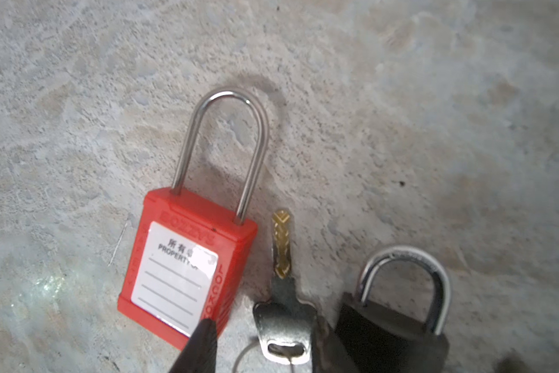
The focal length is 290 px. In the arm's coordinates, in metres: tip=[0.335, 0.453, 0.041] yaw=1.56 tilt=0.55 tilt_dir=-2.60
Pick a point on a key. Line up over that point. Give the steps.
Key: at (284, 318)
Spot straight below the gripper: (267, 311)
Gap right in the image ~ 0.006 m
Gap up in the image ~ -0.002 m
Image right, in the arm's axes = (cos(yaw), sin(yaw)) = (cos(1.56), sin(1.56)) = (0.011, 1.000)
Image up, in the arm's axes = (-sin(yaw), cos(yaw)) = (-1.000, 0.011)
Move = gap right * image right + gap up * image up = 0.006 * (0.011, 1.000) + (-0.002) * (-1.000, 0.011) = (0.002, 0.006) m
Goal = tip + move = (0.335, 0.453) + (0.002, 0.006) = (0.337, 0.459) m
Length of the move = sqrt(0.002**2 + 0.006**2) = 0.006 m
Already lined up (within 0.02 m)? 0.006 < 0.02, so yes
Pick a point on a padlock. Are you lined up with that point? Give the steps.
Padlock: at (192, 244)
Spot straight below the gripper: (267, 311)
Gap right in the image ~ -0.021 m
Gap up in the image ~ 0.027 m
Image right, in the arm's axes = (cos(yaw), sin(yaw)) = (cos(1.56), sin(1.56)) = (0.011, 1.000)
Image up, in the arm's axes = (-sin(yaw), cos(yaw)) = (-1.000, 0.011)
Move = gap right * image right + gap up * image up = -0.021 * (0.011, 1.000) + 0.027 * (-1.000, 0.011) = (-0.027, -0.021) m
Goal = tip + move = (0.335, 0.453) + (-0.027, -0.021) = (0.308, 0.432) m
Length of the move = sqrt((-0.027)**2 + (-0.021)**2) = 0.034 m
Lined up (within 0.02 m)? 0.034 >= 0.02, so no
